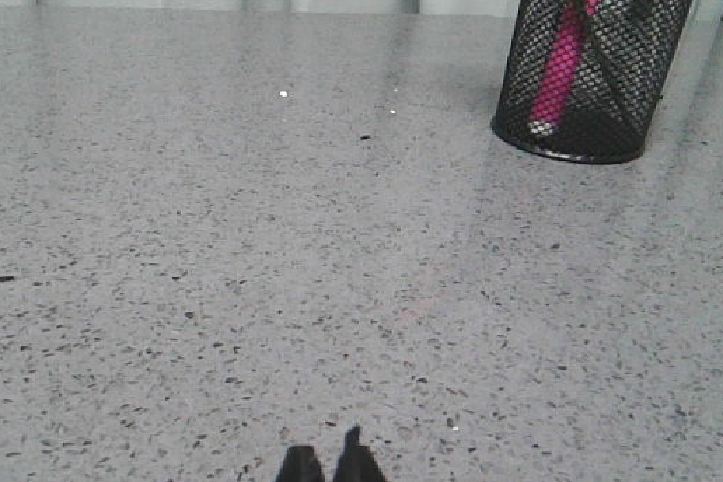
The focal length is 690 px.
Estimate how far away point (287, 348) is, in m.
0.21
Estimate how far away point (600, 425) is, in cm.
19.2
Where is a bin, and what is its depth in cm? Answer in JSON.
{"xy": [589, 74], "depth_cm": 32.3}
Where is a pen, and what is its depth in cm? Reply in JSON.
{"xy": [561, 67], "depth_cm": 32.9}
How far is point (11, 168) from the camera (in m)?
0.30
